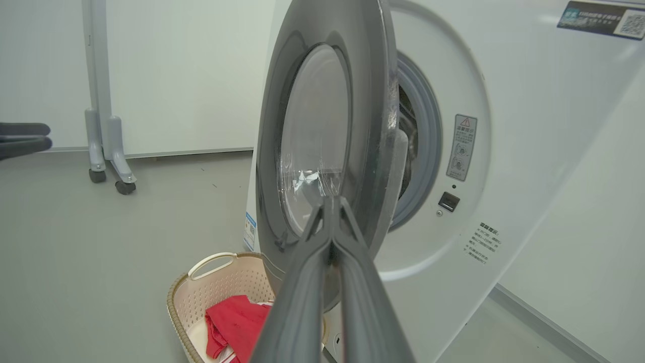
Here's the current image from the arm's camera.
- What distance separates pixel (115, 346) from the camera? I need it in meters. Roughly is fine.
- Looks like 0.45 m.
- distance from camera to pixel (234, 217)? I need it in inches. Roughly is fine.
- About 35 in.
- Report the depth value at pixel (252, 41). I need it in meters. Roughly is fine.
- 1.04 m from the camera.
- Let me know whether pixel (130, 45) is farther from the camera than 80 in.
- Nope.
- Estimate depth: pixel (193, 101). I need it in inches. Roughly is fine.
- Somewhere near 40 in.
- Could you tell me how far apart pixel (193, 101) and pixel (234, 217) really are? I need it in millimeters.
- Around 529 mm.
